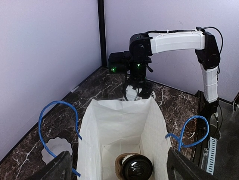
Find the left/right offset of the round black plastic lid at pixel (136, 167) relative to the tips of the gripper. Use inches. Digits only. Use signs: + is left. -1.9
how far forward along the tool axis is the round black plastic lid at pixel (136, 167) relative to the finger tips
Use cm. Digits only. 12.5
